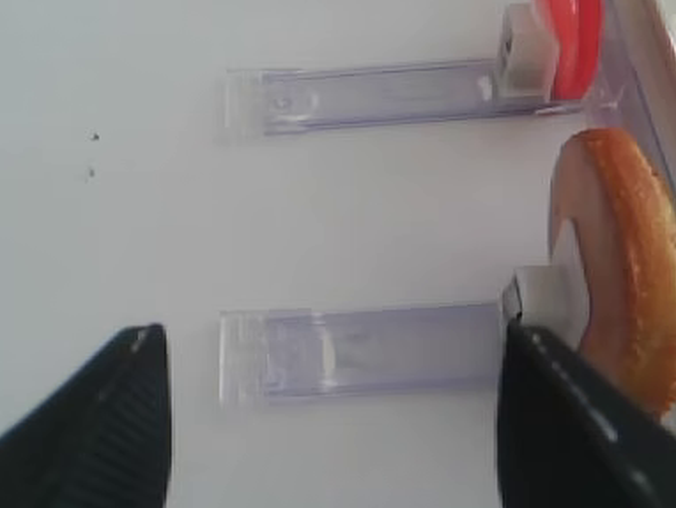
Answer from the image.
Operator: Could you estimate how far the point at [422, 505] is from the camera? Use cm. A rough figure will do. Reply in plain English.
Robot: The point at [422, 505] is at a depth of 32 cm.
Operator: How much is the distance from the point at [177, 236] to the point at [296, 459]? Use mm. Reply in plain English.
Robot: The estimated distance from the point at [296, 459] to the point at [177, 236] is 100 mm.
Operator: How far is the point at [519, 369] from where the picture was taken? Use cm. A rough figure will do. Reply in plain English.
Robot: The point at [519, 369] lies at roughly 11 cm from the camera.
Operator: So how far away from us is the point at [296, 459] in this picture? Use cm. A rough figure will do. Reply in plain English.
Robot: The point at [296, 459] sits 32 cm from the camera.
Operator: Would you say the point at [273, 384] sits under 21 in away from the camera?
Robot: Yes.
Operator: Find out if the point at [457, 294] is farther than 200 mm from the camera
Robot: Yes.
